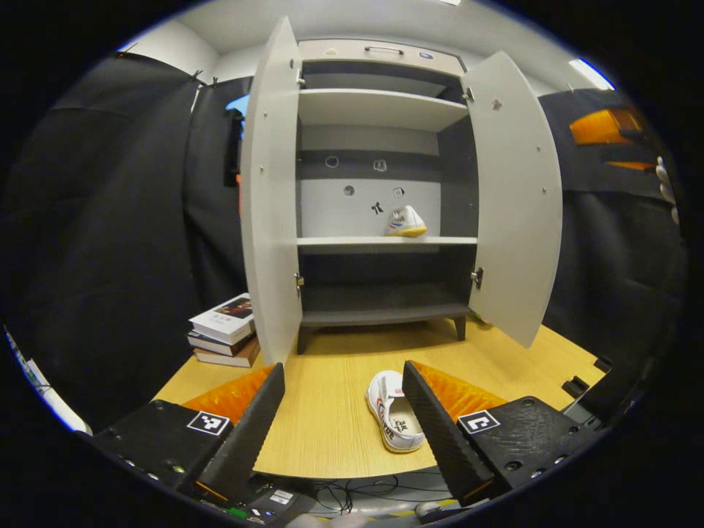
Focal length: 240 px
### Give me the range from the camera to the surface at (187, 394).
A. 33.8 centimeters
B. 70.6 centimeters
A.

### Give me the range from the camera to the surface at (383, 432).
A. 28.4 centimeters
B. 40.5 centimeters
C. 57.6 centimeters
A.

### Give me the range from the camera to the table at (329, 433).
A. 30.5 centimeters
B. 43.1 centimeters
A.

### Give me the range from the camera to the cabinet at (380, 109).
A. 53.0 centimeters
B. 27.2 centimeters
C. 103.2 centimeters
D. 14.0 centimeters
A.

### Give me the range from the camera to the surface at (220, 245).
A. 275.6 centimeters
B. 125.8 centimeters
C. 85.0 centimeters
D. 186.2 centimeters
C.

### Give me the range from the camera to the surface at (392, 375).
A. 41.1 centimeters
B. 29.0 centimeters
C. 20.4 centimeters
A.

